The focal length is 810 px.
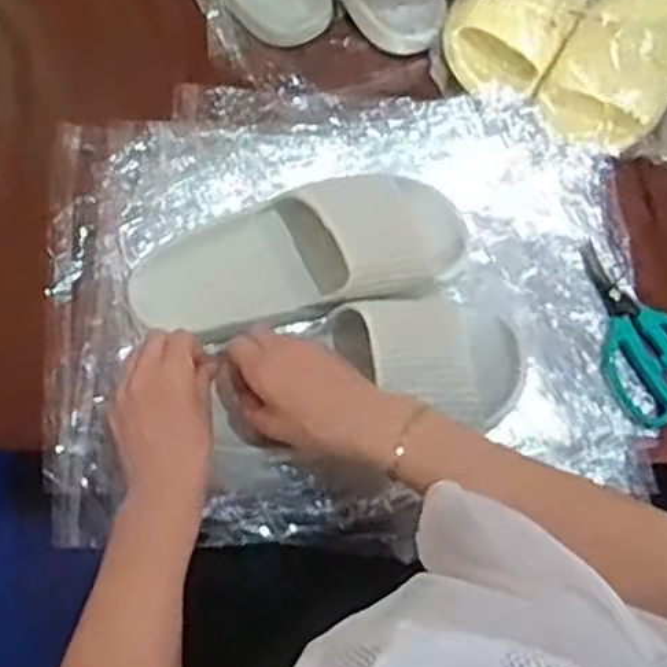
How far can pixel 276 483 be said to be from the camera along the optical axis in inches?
23.33

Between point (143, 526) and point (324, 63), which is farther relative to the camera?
point (324, 63)

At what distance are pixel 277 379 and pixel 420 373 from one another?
107 mm

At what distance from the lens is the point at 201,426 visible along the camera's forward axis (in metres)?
0.539

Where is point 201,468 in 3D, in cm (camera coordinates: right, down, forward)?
(-8.7, 8.7, 52.8)

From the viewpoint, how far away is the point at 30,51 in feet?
2.265

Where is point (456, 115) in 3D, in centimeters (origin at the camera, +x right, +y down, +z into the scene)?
(10.4, -18.8, 69.9)

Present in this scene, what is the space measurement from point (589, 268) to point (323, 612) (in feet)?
1.150

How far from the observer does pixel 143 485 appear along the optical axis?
0.508m

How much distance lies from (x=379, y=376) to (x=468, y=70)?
0.306 meters

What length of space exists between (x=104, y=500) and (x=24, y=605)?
637 millimetres

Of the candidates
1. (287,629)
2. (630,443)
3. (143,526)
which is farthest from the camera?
(630,443)

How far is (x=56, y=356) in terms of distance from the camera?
61.5cm

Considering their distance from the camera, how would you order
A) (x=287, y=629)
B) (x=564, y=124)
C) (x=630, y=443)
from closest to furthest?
1. (x=287, y=629)
2. (x=630, y=443)
3. (x=564, y=124)

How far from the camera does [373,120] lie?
2.296ft

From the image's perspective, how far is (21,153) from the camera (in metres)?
0.658

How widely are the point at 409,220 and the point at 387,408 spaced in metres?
0.189

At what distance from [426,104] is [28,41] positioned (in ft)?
1.201

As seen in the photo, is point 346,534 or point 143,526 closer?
point 143,526

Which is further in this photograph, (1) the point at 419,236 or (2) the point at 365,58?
(2) the point at 365,58

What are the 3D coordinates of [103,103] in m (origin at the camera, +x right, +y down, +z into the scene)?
(-0.204, -0.204, 0.685)

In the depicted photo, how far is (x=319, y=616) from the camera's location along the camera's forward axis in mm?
553

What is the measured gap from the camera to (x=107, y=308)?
63.4cm
